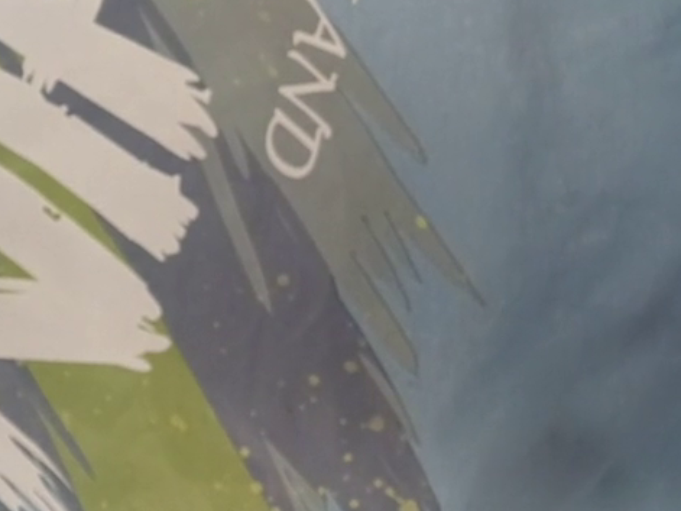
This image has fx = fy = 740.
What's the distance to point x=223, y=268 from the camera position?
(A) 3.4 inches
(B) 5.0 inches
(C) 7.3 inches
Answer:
(C)
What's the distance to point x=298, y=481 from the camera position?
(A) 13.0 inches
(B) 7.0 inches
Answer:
(B)
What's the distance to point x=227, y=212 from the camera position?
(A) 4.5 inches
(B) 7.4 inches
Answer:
(B)
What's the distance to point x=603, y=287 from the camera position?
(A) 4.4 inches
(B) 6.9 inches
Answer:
(B)
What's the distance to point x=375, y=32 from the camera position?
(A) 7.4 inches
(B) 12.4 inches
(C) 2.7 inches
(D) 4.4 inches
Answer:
(A)
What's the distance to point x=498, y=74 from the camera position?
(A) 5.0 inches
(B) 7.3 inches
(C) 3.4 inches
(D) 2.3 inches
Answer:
(B)
